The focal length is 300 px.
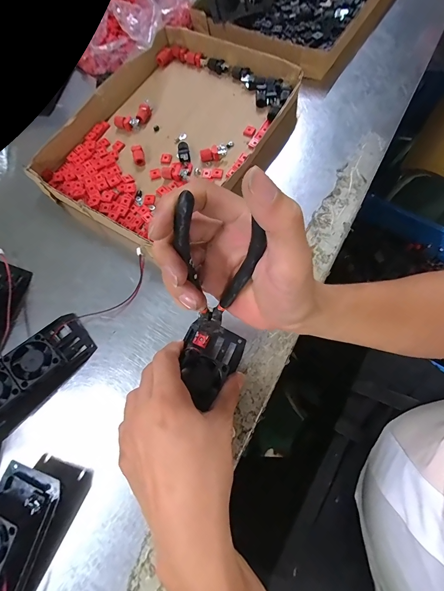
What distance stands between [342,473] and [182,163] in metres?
0.51

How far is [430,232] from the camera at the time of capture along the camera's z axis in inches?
34.90

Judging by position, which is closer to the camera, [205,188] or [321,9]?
[205,188]

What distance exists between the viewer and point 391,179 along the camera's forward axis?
124.6 centimetres

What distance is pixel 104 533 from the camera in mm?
256

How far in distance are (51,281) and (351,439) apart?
48.2cm

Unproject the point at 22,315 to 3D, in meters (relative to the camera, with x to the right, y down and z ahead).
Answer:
(-0.222, 0.023, 0.329)

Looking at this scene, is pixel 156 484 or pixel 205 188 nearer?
pixel 205 188

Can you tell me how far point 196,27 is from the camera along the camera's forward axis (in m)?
0.45

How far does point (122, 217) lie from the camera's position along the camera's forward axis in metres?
0.35

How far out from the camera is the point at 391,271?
91.8cm

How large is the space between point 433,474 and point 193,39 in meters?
0.62

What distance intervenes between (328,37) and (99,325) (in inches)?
20.53

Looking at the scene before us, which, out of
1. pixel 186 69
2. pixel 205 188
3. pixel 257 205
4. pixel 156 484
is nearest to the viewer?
pixel 257 205

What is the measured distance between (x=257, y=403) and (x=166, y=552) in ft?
0.45

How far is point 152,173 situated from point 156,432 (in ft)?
1.02

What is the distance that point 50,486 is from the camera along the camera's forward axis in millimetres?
249

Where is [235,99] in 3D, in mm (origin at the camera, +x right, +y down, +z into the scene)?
(19, -277, 417)

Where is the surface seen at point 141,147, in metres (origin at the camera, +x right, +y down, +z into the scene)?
(-0.105, -0.192, 0.385)

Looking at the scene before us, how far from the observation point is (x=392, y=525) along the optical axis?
1.009 feet

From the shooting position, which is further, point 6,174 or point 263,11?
point 263,11

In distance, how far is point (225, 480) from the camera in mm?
195

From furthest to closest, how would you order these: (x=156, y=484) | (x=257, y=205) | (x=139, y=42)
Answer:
(x=139, y=42), (x=156, y=484), (x=257, y=205)
